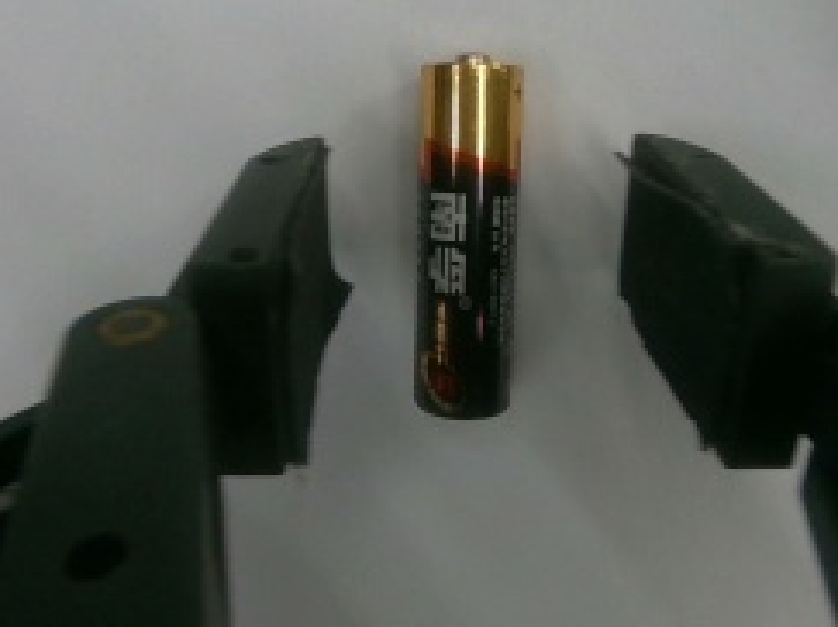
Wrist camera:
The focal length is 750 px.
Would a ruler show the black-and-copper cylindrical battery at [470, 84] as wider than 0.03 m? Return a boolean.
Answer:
False
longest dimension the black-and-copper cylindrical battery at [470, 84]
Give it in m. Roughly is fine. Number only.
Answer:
0.05
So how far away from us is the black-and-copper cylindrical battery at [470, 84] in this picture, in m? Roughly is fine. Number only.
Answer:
0.10
